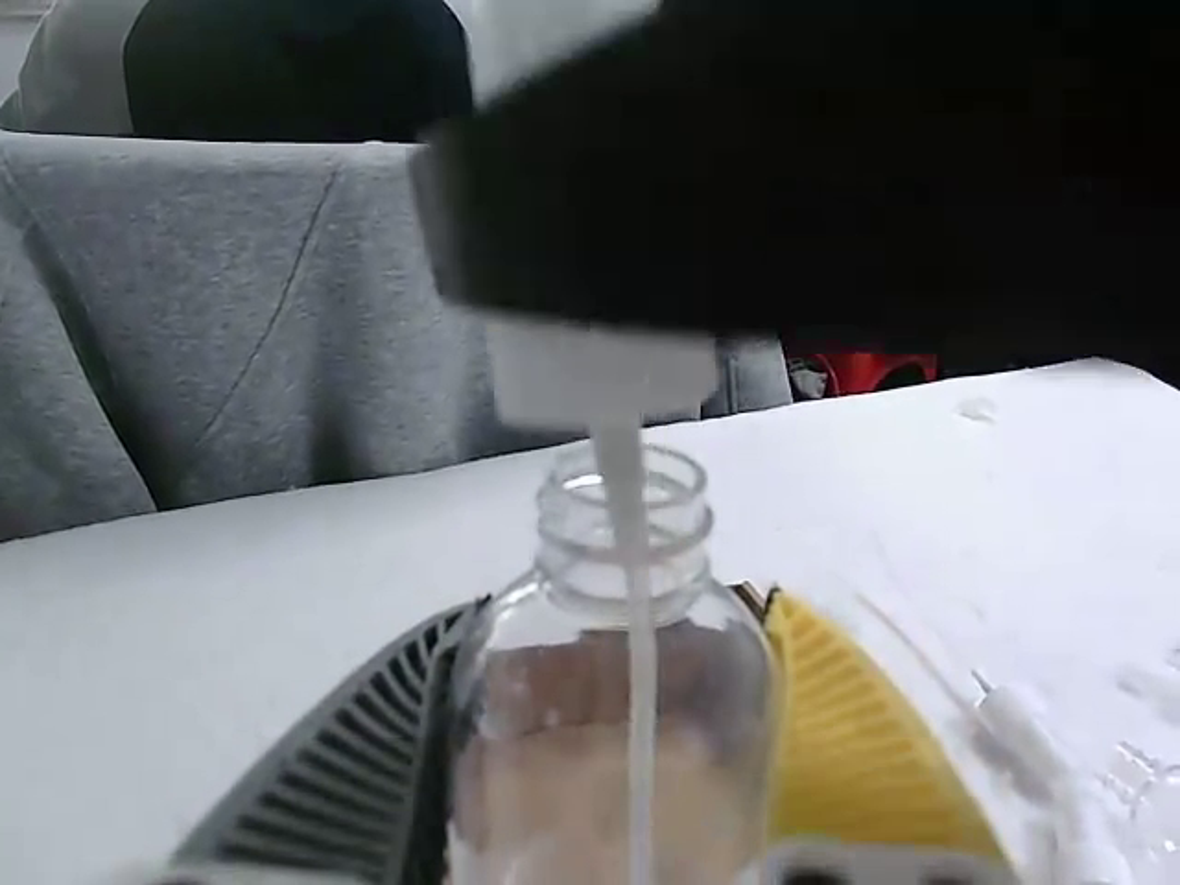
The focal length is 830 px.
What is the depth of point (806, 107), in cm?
5.7
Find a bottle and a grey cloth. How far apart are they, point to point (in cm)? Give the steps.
Bottle: at (539, 681), depth ≈ 10.1 cm
Grey cloth: at (227, 327), depth ≈ 44.9 cm
Offset in the image plane ≈ 21.1 cm
Depth offset = 44.9 - 10.1 = 34.8 cm
Total distance = √(offset in the image plane² + depth offset²) = √(21.1² + 34.8²) = 40.7 cm
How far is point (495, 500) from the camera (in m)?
0.500
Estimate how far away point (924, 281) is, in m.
0.061
